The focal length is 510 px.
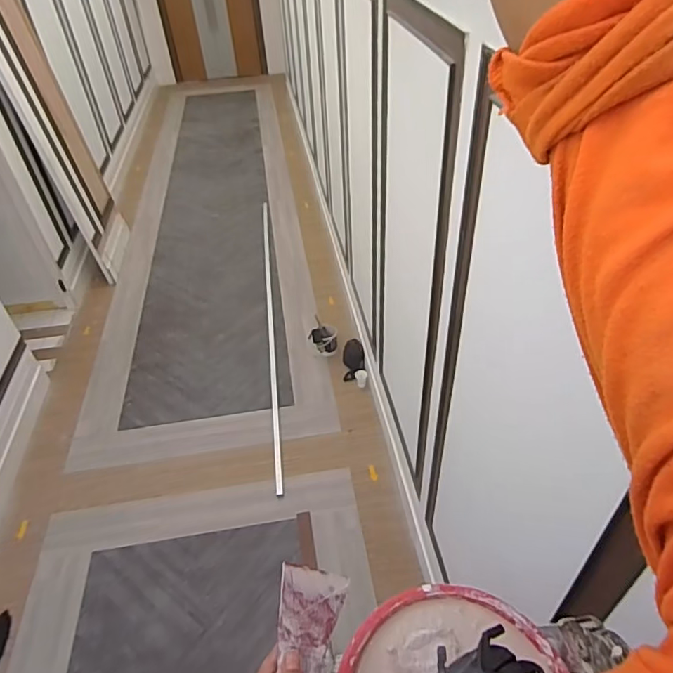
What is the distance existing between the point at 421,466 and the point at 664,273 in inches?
95.81

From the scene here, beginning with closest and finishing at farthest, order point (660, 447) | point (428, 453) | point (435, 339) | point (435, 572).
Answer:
point (660, 447), point (435, 339), point (428, 453), point (435, 572)

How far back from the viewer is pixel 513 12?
0.217 meters

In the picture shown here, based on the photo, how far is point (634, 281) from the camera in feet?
0.594

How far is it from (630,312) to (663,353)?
0.019 m

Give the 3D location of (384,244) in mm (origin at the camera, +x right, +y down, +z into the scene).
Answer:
(262, -490, 2743)

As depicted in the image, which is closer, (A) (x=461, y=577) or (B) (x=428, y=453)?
(A) (x=461, y=577)

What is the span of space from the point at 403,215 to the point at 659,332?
2467 millimetres

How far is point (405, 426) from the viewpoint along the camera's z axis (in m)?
2.863

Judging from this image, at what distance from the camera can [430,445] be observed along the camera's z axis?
226.4 centimetres

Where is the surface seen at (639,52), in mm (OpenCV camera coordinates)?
(106, -98, 178)

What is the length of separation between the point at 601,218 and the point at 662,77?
0.163 feet

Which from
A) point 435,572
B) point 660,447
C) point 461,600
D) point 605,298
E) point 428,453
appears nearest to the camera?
point 660,447

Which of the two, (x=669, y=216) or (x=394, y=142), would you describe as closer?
(x=669, y=216)

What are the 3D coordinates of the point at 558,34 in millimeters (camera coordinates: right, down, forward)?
(84, -113, 193)

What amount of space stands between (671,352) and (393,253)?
2583 millimetres

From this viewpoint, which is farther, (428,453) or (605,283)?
(428,453)

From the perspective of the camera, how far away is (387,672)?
0.665 metres

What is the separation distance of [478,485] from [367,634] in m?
1.355

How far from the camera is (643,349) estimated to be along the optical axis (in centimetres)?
17.9

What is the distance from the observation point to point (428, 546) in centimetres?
264.7

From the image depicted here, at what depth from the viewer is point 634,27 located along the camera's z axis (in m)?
0.176

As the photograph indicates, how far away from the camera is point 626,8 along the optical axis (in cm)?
17.5
